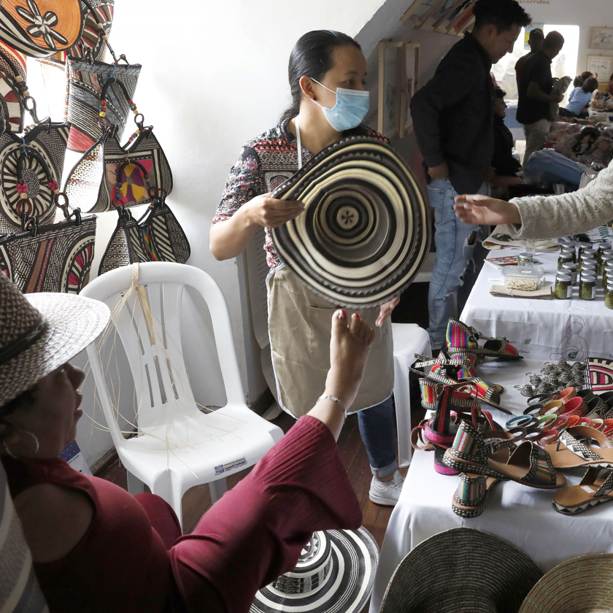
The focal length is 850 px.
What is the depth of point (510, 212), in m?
2.462
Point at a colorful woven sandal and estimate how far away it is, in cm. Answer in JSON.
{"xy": [495, 463], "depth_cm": 197.3}
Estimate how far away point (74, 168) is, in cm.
288.8
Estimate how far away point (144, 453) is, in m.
2.536
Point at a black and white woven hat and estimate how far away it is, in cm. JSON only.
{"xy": [355, 223], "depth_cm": 207.6}
